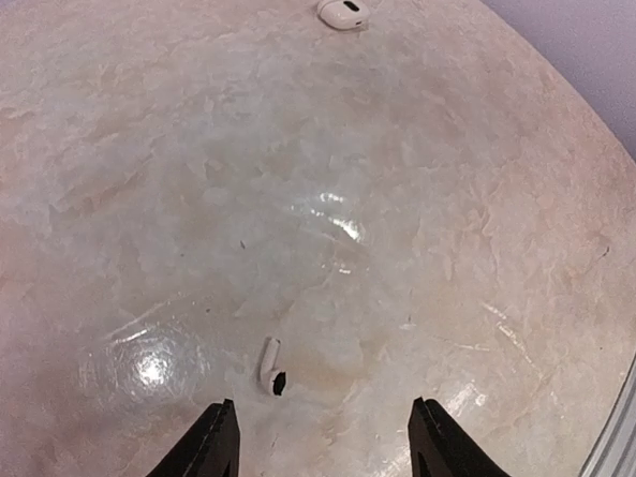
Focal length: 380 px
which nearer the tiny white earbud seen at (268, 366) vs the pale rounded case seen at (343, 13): the tiny white earbud
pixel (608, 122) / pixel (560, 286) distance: 42.2cm
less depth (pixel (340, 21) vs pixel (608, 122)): pixel (340, 21)
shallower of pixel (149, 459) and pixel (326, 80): pixel (149, 459)
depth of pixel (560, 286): 27.9cm
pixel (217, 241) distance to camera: 22.3cm
